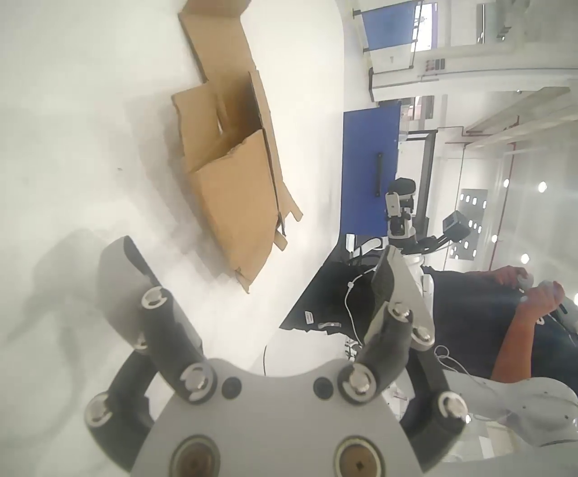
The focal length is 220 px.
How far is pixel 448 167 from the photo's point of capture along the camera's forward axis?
6022mm

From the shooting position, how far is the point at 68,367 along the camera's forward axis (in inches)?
3.67

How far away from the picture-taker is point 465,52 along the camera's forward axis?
4.103 metres

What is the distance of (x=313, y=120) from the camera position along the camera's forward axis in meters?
0.377

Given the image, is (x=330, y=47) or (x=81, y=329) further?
(x=330, y=47)

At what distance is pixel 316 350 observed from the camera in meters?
3.506

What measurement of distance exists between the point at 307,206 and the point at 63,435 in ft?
1.209

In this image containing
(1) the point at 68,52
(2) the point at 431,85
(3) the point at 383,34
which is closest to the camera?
(1) the point at 68,52

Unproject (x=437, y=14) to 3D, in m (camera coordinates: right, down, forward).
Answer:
(3.161, -4.494, 3.807)

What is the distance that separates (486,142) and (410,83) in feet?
9.225

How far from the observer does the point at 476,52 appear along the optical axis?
399.6 cm

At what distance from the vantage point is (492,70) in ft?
12.939

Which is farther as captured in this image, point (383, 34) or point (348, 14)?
point (383, 34)

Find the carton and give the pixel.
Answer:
[235, 180]

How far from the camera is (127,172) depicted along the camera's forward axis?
0.372 ft

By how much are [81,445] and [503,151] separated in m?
8.461

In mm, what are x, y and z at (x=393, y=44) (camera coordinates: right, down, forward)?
(2355, -4036, 4197)

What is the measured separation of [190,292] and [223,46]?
0.637 ft
